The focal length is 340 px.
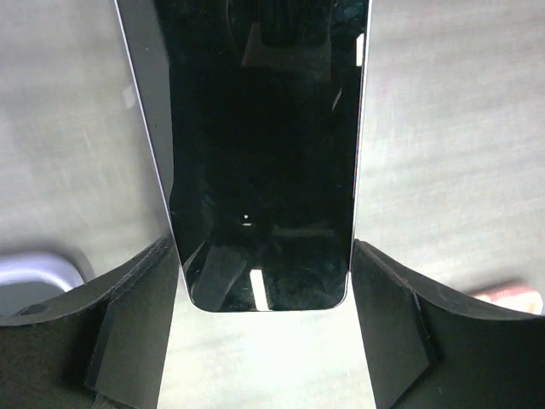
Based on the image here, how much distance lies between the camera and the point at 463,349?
0.201 ft

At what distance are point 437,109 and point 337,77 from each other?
6.1cm

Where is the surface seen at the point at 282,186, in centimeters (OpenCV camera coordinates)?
(0.3, -0.7, 12.5)

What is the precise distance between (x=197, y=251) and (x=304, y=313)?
0.266 feet

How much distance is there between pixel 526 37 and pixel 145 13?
144 mm

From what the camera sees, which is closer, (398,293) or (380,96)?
(398,293)

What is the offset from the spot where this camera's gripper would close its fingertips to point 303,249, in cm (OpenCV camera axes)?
(1.6, 0.0, -0.9)

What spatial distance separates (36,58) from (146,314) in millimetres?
91

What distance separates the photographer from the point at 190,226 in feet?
0.436

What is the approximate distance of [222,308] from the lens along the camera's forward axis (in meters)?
0.158

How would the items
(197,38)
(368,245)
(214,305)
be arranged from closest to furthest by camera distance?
(197,38)
(368,245)
(214,305)

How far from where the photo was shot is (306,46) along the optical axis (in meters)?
0.102

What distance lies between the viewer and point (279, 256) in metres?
0.142

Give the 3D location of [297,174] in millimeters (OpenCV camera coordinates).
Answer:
(9, -12, 123)

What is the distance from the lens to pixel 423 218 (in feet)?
0.558

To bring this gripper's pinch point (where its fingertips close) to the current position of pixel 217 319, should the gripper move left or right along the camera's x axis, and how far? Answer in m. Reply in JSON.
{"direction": "left", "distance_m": 0.027}

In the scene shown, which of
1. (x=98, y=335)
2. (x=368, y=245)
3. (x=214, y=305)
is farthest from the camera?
(x=214, y=305)

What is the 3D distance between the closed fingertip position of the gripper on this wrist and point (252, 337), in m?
0.072

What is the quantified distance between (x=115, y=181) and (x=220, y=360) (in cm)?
12.4

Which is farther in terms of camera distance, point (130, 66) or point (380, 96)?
point (380, 96)

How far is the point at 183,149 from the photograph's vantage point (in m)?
0.117

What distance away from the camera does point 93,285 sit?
8.9cm

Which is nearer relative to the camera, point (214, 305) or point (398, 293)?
point (398, 293)

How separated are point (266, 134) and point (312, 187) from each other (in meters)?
0.027

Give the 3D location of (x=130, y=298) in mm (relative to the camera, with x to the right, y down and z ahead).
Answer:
(-39, 25, 90)

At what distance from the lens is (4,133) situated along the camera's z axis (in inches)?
4.64

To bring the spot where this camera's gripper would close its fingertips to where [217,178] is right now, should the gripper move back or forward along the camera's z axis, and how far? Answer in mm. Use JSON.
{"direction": "back", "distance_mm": 27}
